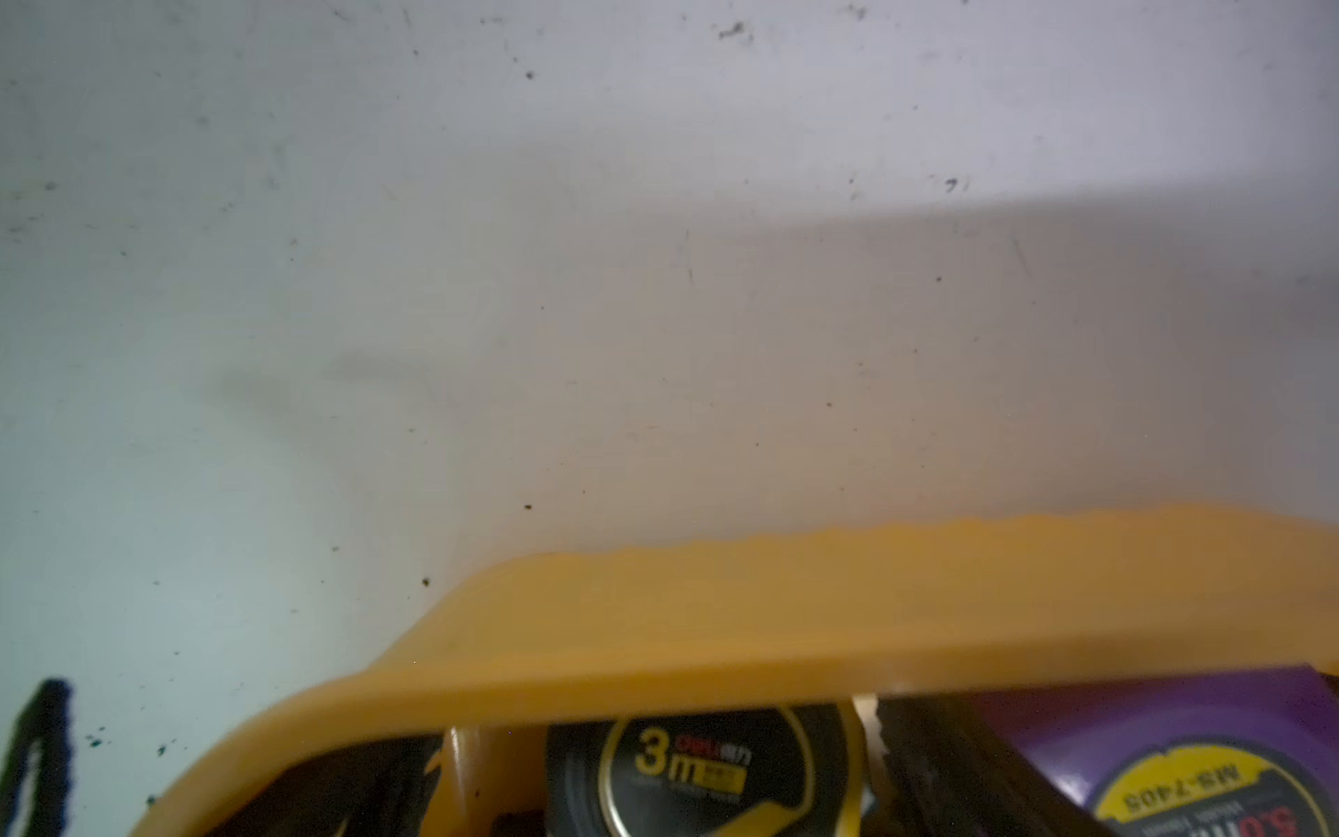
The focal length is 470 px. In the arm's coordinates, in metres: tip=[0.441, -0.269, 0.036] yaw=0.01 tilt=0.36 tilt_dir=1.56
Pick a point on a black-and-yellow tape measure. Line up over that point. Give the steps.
Black-and-yellow tape measure: at (755, 771)
Where the gripper would land: (662, 678)
Error right in the picture ≈ 0.017 m
Error up in the picture ≈ -0.008 m
Picture right, in the arm's axes = (cos(yaw), sin(yaw)) = (cos(0.01), sin(0.01)) = (1.000, 0.010)
Picture up, in the arm's axes = (-sin(yaw), cos(yaw)) = (-0.010, 1.000)
Move = error right × picture right + error up × picture up = 0.017 × (1.000, 0.010) + (-0.008) × (-0.010, 1.000) = (0.017, -0.008) m
Target = tip + move = (0.441, -0.269) + (0.017, -0.008) = (0.458, -0.277) m
Length of the move = √(0.017² + (-0.008)²) = 0.019 m
Lined up already (within 0.02 m)? 0.019 < 0.02, so yes
